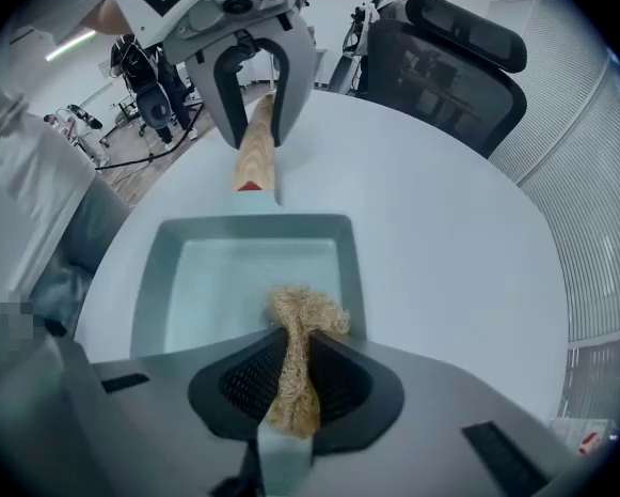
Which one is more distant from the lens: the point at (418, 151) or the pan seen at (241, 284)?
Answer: I'd go with the point at (418, 151).
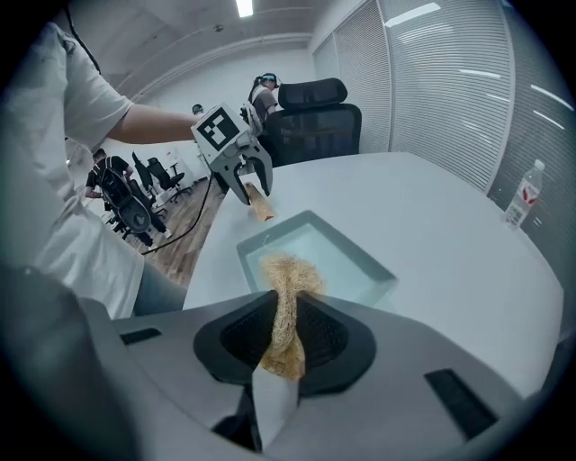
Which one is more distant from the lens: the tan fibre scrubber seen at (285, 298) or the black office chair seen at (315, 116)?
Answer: I'd go with the black office chair.
